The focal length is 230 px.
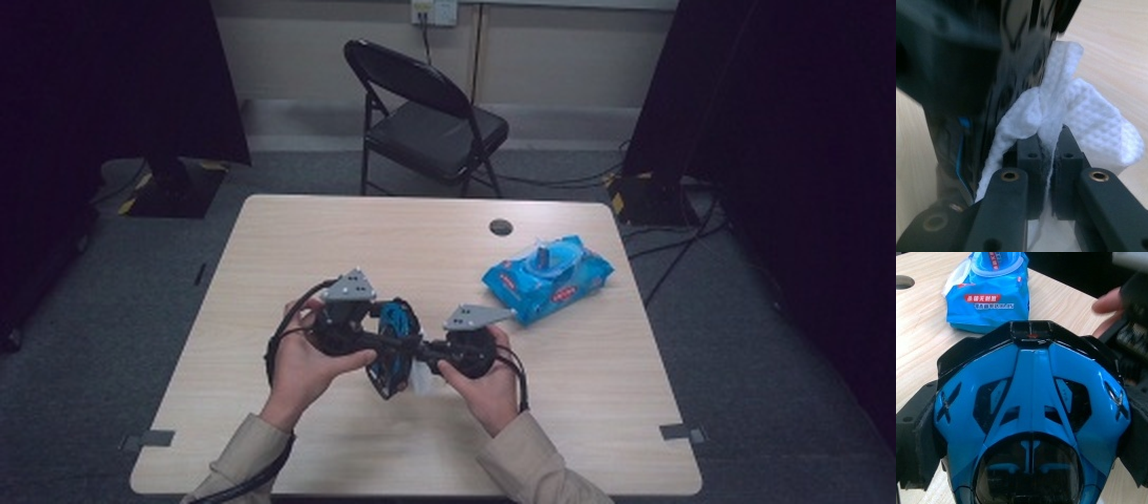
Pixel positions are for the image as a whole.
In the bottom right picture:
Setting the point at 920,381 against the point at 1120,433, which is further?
the point at 920,381

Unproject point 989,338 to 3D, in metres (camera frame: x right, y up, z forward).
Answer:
(-0.010, 0.012, 0.071)

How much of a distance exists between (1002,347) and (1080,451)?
0.132 feet

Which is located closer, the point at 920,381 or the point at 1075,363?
the point at 1075,363

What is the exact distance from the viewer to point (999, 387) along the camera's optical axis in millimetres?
67

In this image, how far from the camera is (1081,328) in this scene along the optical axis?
40.3 cm

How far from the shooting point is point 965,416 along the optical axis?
0.226 feet

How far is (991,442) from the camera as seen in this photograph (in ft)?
0.227

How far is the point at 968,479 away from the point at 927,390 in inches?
1.39

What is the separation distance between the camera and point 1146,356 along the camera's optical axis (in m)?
0.137

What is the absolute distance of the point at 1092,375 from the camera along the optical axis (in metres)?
0.069

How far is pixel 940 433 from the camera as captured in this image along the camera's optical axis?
0.237 feet

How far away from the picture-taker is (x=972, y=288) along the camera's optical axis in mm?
294

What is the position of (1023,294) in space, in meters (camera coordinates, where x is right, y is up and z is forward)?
(0.002, 0.113, 0.308)

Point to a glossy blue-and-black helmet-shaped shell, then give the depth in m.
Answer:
[1027,404], 0.067 m

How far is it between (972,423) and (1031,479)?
0.025 m

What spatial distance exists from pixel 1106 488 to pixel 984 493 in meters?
0.195

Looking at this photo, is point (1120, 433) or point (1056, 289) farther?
point (1056, 289)
